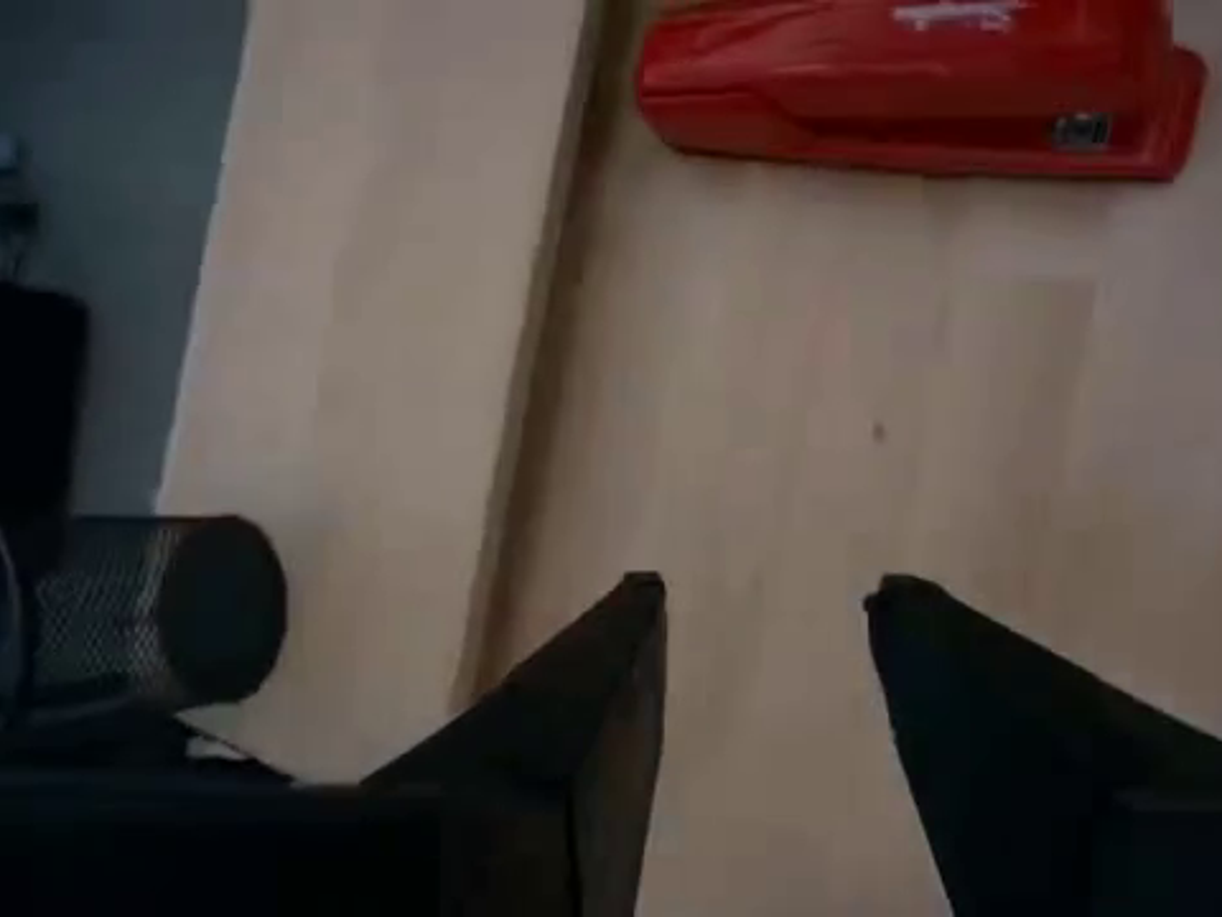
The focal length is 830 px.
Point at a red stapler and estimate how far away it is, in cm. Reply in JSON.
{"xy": [935, 87], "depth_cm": 23.6}
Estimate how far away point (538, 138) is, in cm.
30.3
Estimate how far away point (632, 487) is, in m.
0.327
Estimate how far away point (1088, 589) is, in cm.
25.5
